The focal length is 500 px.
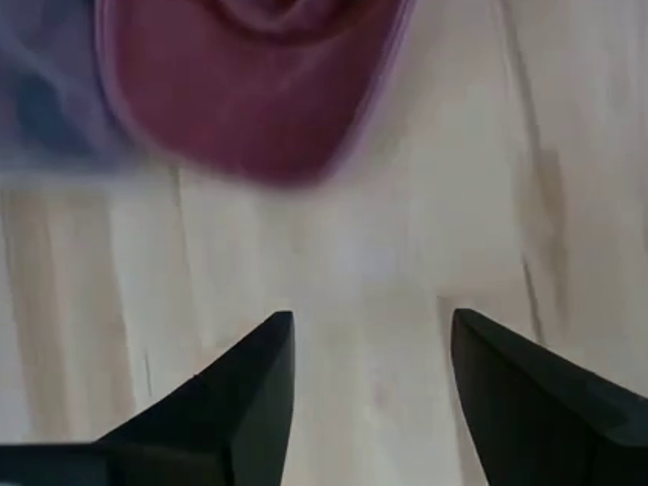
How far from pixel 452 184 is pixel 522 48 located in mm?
73

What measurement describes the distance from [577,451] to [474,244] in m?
0.192

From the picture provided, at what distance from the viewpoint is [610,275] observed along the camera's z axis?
22.9 cm

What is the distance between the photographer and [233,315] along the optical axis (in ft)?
0.913

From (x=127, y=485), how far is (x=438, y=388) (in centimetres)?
23.4

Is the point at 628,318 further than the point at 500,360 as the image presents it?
Yes

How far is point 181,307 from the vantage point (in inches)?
11.28

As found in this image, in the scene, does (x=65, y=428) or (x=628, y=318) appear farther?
(x=65, y=428)

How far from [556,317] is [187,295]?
196 mm

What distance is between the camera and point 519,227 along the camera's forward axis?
24.0cm

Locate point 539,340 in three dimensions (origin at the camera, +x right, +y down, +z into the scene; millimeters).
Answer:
(104, 47, 237)

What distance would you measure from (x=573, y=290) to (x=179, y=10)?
0.240 meters

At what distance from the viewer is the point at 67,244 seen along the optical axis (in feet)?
1.007

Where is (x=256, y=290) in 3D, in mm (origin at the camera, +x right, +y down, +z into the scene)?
(-37, 26, 275)

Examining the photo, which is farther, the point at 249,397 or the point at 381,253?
the point at 381,253

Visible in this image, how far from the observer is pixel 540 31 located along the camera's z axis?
9.43 inches

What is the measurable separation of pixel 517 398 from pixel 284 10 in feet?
0.773

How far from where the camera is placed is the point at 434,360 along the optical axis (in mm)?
250

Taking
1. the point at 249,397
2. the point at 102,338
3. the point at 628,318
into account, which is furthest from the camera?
the point at 102,338

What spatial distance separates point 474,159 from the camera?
24.6 cm

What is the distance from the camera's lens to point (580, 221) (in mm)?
233

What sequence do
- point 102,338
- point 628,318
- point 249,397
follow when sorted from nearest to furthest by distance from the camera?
point 249,397 → point 628,318 → point 102,338

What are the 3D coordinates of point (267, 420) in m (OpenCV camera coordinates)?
(-0.008, 0.027, 0.075)
